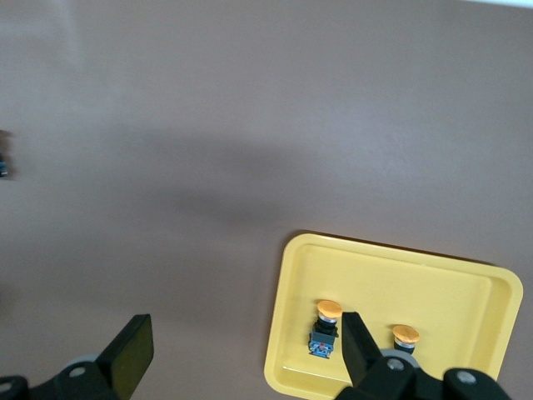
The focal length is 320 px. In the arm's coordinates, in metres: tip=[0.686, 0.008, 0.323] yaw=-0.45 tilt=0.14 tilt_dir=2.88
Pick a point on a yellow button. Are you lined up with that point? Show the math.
Yellow button: pixel (328, 307)
Spot straight below the gripper: (288, 210)
Offset right in the picture ≈ 0.061 m
Offset up in the picture ≈ -0.144 m
Picture right, in the arm's axes = (cos(yaw), sin(yaw)) = (cos(-0.45), sin(-0.45)) = (0.900, -0.435)
Picture up, in the arm's axes = (-sin(yaw), cos(yaw)) = (0.435, 0.900)
Move = offset right × picture right + offset up × picture up = 0.061 × (0.900, -0.435) + (-0.144) × (0.435, 0.900) = (-0.008, -0.156) m
New position = tip + move = (0.686, 0.008) + (-0.008, -0.156) = (0.678, -0.148) m
Distance to move = √((-0.008)² + (-0.156)²) = 0.156 m
Lined up (within 0.02 m)? 0.156 ≥ 0.02, so no
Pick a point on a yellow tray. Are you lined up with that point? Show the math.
Yellow tray: pixel (461, 304)
Spot straight below the gripper: (288, 210)
Offset right in the picture ≈ 0.258 m
Offset up in the picture ≈ -0.142 m
Picture right, in the arm's axes = (cos(yaw), sin(yaw)) = (cos(-0.45), sin(-0.45)) = (0.900, -0.435)
Picture up, in the arm's axes = (-sin(yaw), cos(yaw)) = (0.435, 0.900)
Move = offset right × picture right + offset up × picture up = 0.258 × (0.900, -0.435) + (-0.142) × (0.435, 0.900) = (0.170, -0.240) m
New position = tip + move = (0.686, 0.008) + (0.170, -0.240) = (0.856, -0.232) m
Distance to move = √(0.170² + (-0.240)²) = 0.294 m
Lined up (within 0.02 m)? 0.294 ≥ 0.02, so no
